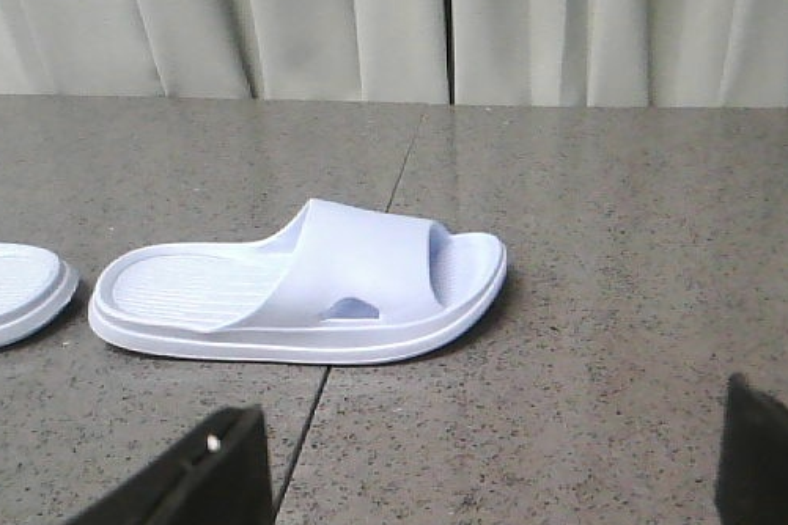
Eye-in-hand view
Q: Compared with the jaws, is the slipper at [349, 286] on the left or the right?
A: My answer: left.
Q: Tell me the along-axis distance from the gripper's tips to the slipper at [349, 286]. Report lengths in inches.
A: The slipper at [349, 286]: 11.3 inches.
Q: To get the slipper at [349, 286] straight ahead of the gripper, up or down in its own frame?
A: Shift down.
